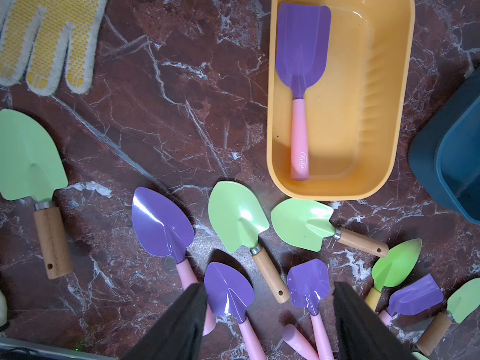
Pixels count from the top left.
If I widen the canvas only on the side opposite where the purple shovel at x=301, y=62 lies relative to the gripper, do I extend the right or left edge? Left
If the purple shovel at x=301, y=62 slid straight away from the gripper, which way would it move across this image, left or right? Right
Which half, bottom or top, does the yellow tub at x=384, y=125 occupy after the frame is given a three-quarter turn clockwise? Top
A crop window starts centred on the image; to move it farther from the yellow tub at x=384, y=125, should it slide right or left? Left
